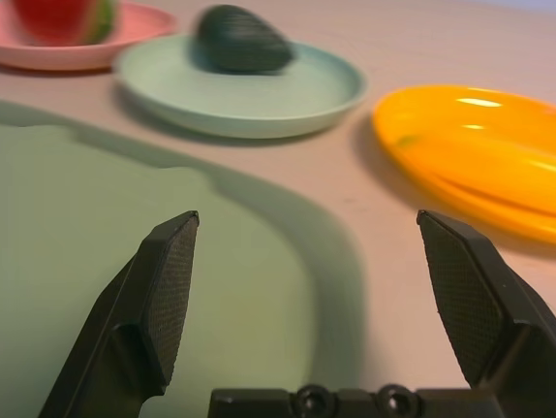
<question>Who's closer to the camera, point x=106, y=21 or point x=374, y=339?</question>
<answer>Point x=374, y=339.</answer>
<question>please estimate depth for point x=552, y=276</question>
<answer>17.9 cm.</answer>
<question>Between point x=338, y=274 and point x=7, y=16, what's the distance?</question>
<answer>41.7 cm.</answer>
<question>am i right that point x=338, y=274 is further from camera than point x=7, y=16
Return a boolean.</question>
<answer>False</answer>
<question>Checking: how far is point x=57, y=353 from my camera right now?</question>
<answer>12.9 cm.</answer>
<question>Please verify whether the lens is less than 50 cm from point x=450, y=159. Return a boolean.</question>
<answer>True</answer>
